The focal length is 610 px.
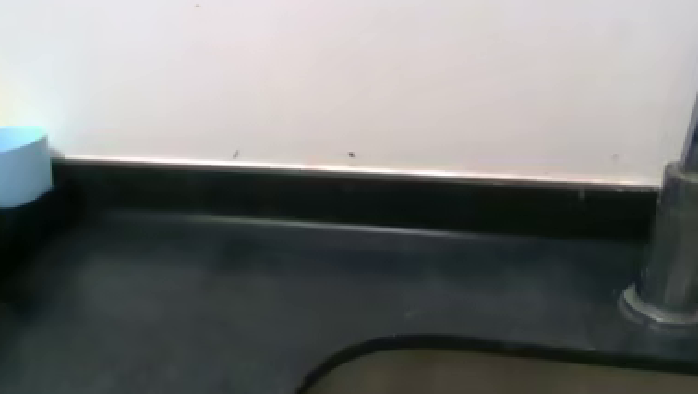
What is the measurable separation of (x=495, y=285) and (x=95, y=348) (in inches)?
10.86

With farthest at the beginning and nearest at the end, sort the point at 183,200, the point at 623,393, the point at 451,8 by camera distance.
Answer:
the point at 183,200, the point at 451,8, the point at 623,393

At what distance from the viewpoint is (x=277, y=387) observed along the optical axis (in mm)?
338

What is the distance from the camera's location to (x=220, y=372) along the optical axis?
1.145 feet

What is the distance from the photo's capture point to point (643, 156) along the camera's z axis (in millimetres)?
485

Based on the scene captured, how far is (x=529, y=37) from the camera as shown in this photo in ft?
1.513

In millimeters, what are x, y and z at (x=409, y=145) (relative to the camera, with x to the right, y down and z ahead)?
(48, -42, 502)

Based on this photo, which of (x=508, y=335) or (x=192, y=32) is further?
(x=192, y=32)

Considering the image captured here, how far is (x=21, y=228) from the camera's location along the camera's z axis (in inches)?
18.30

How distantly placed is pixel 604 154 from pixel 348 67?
210mm

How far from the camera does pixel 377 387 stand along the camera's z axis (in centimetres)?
37.4

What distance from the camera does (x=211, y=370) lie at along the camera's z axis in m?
0.351

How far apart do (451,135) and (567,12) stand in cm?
11.9

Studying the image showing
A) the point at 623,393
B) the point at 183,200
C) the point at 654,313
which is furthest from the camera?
the point at 183,200

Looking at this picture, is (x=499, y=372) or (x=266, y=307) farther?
(x=266, y=307)

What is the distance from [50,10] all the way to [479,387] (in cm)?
45.0

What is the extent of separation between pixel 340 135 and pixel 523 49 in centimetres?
15.3

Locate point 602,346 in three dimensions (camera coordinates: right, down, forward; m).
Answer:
(0.155, 0.092, 0.379)

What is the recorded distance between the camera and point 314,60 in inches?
19.11

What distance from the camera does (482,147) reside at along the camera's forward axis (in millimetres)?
496

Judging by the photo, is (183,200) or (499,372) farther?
(183,200)

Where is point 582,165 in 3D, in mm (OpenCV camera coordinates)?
(182, -24, 493)

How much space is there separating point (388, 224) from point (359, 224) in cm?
2.5
